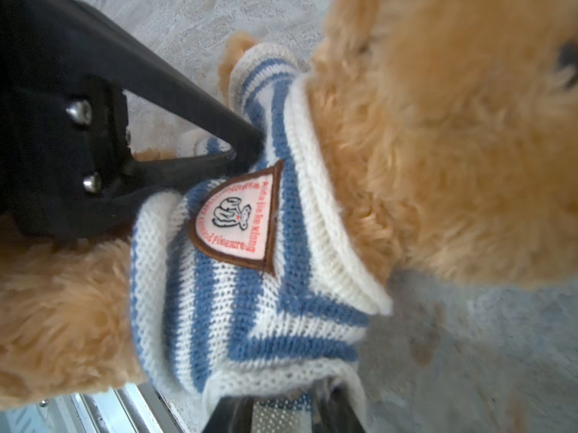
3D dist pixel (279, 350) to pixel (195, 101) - 8cm
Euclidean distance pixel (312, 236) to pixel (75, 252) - 9cm
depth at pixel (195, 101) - 9cm
